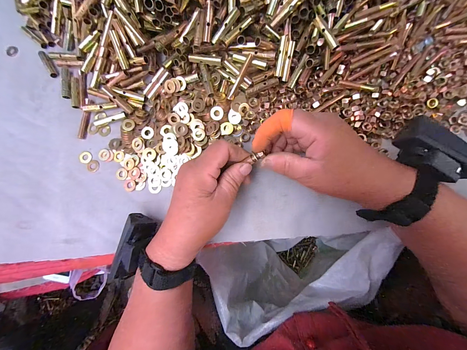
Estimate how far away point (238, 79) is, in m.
0.25
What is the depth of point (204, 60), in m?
0.26
